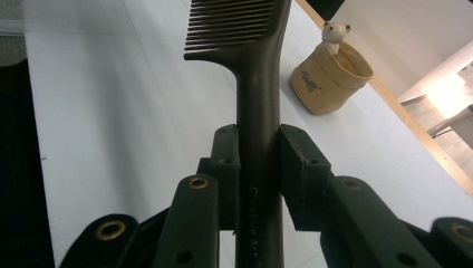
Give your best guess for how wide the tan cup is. 9.9 centimetres
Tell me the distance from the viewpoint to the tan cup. 29.6 centimetres
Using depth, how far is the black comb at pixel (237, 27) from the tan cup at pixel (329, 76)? 23.0 centimetres
